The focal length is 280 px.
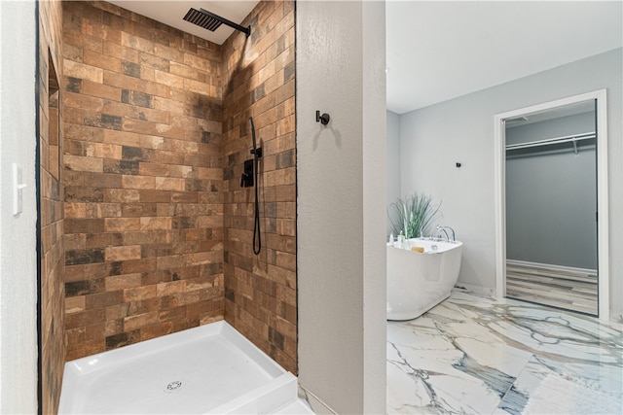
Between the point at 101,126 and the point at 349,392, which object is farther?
the point at 101,126

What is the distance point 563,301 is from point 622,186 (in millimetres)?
1483

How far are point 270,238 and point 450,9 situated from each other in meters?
2.24

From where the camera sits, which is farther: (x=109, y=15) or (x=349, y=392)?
(x=109, y=15)

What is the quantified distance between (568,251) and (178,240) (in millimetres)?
6151

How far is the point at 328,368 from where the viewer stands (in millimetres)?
1525

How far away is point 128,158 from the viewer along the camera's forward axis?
216cm

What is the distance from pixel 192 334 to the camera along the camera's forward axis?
2.40m

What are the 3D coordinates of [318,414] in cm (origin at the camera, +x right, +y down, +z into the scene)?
(4, 115, 158)

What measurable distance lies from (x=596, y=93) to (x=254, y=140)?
11.5 feet

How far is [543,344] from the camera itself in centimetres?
238

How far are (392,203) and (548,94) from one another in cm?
226

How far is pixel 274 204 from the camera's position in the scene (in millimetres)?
1928

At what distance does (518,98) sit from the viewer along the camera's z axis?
11.2 ft

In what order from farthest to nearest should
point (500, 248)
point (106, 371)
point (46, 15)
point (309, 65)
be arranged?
point (500, 248)
point (106, 371)
point (309, 65)
point (46, 15)

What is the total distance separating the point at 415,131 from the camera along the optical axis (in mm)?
4488

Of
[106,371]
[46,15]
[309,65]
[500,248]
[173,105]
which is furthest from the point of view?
[500,248]

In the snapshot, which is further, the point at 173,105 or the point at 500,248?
the point at 500,248

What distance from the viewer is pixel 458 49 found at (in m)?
2.76

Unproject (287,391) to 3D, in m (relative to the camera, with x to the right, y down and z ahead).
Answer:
(-0.14, 1.10, 1.69)

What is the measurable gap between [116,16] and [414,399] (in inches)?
133

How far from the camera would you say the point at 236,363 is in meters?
2.08

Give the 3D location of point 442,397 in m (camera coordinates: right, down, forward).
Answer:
(0.81, 1.18, 1.76)
